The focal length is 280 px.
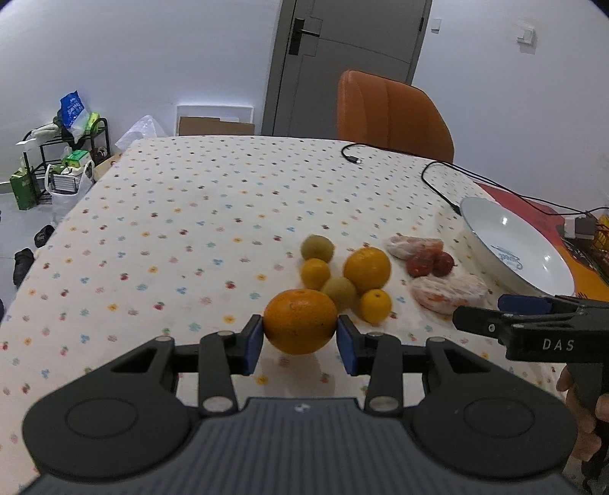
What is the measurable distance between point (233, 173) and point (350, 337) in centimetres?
30.6

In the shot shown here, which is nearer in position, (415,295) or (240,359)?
(240,359)

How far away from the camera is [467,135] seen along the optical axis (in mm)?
1130

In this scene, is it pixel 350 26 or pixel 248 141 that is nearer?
pixel 248 141

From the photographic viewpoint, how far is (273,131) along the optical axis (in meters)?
1.624

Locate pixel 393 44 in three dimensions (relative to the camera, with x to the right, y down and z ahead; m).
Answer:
(0.570, -1.300, 1.331)

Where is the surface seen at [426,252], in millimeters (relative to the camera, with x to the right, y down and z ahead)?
(126, -2, 267)

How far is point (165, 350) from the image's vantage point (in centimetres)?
8.4

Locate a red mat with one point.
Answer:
[531, 212]

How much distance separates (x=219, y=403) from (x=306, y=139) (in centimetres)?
52.1

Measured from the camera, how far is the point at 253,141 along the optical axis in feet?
1.536

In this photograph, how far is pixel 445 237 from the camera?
329mm

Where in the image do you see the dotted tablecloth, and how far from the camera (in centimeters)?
(190,229), 25.9 centimeters

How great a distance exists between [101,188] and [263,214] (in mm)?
216

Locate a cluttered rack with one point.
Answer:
(65,152)

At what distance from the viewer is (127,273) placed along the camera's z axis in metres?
0.202

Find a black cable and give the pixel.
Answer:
(424, 179)

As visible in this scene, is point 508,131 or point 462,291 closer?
point 462,291

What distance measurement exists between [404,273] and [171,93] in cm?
168.0

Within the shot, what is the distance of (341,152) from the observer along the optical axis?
0.492 metres

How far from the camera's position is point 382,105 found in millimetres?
664

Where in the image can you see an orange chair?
(392,110)
